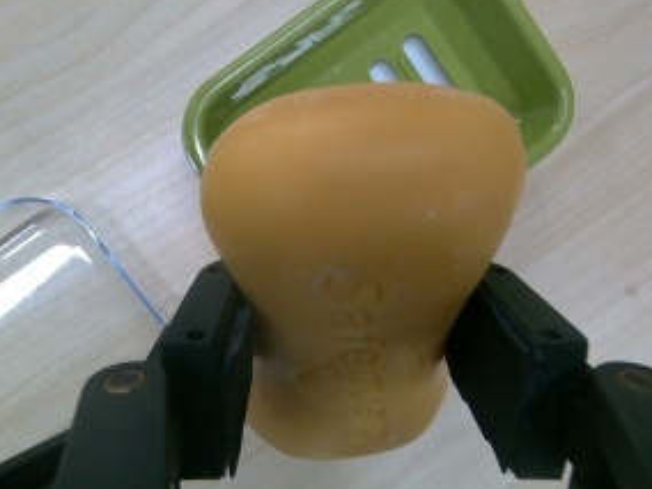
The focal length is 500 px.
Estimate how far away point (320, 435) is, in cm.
10.1
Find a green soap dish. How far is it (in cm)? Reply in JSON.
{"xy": [455, 37], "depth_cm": 20.2}
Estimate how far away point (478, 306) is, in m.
0.088
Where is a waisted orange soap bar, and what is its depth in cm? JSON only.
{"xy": [361, 177], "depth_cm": 6.8}
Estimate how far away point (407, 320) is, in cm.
8.3
